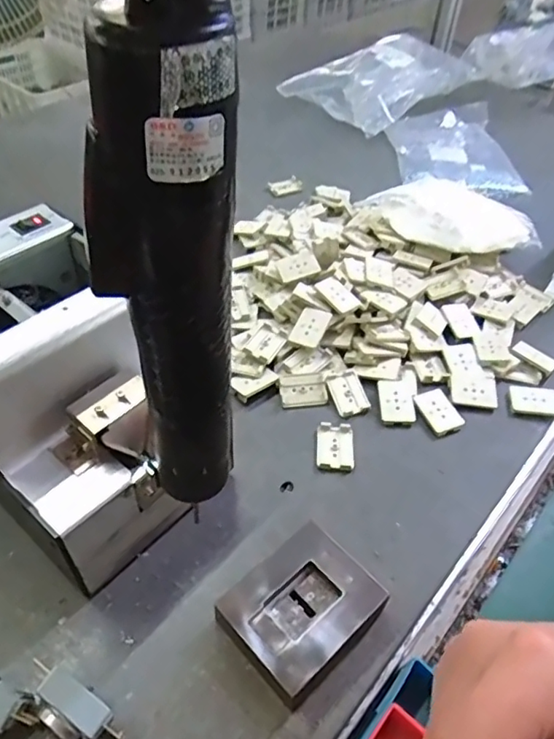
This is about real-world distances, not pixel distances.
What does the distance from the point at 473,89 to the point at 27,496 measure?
0.92 meters

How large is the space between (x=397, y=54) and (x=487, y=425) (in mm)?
595

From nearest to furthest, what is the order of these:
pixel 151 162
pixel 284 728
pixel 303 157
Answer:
1. pixel 151 162
2. pixel 284 728
3. pixel 303 157

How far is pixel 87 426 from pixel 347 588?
0.18 metres

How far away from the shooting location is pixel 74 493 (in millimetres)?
303

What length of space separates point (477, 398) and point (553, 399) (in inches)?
2.43

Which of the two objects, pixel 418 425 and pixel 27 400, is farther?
pixel 418 425

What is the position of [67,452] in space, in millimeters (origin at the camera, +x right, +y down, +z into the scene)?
(-119, 47, 317)

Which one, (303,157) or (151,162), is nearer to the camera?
(151,162)

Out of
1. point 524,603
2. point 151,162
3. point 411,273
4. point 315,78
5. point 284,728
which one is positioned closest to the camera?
point 151,162

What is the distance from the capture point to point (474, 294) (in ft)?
1.74

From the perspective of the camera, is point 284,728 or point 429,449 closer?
point 284,728

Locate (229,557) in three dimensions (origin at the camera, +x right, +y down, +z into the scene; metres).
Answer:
(-0.031, 0.122, 0.365)

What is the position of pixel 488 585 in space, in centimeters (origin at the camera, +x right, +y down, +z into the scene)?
(15.4, 15.7, 40.7)

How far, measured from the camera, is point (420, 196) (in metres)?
0.56

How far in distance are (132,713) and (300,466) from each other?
0.609ft

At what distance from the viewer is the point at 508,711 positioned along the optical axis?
0.17 metres

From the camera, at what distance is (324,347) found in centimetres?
48.4

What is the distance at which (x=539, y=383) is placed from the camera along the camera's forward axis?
47.7cm

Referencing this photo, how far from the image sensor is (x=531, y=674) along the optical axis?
0.18 m

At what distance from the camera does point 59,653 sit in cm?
32.0

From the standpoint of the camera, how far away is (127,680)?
0.31 metres

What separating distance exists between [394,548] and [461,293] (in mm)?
261
